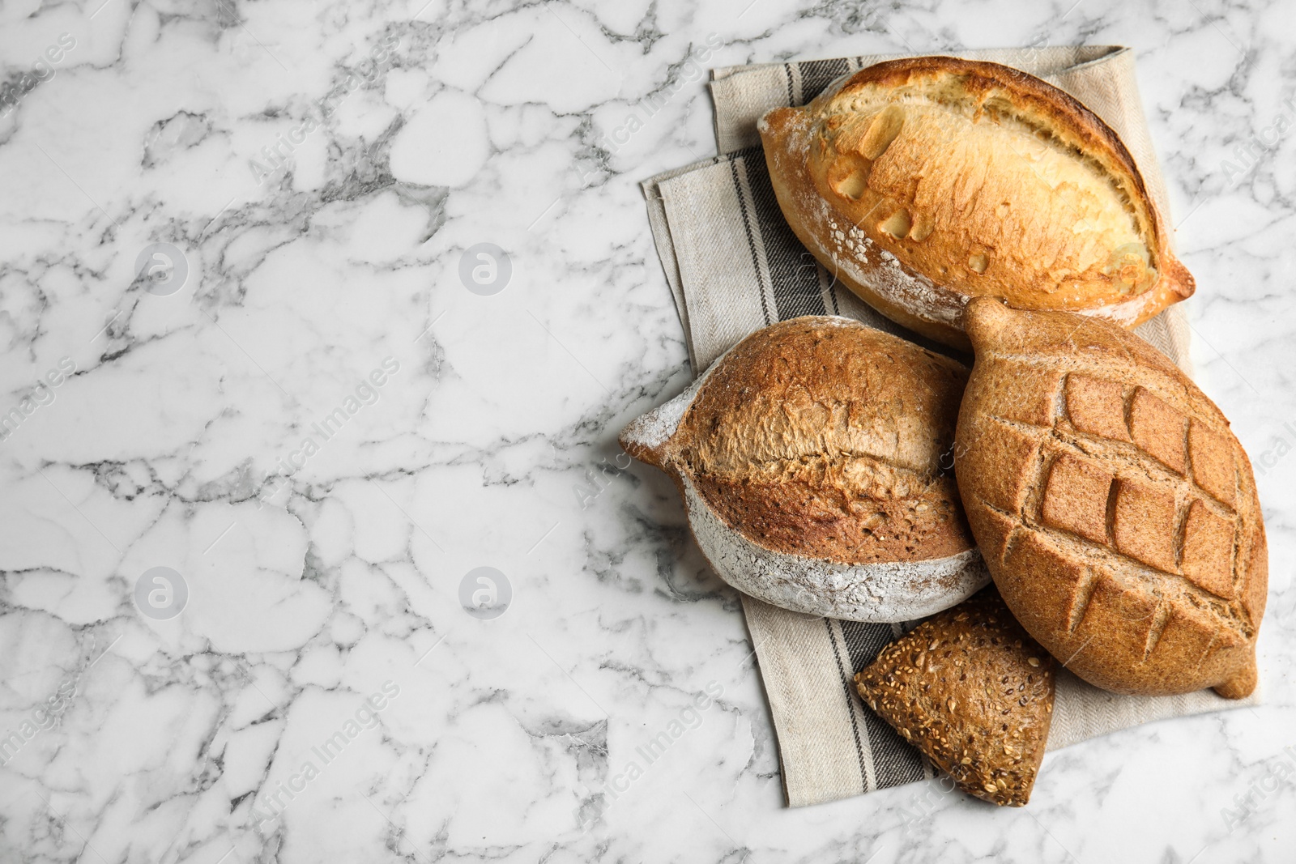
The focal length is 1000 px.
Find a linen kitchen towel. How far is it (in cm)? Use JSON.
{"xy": [783, 284], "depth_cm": 64.4}
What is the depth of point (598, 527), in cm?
65.3
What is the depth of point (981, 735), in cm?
58.6
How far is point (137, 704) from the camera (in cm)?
64.2
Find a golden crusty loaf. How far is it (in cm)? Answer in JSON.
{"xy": [969, 197], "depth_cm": 54.8}
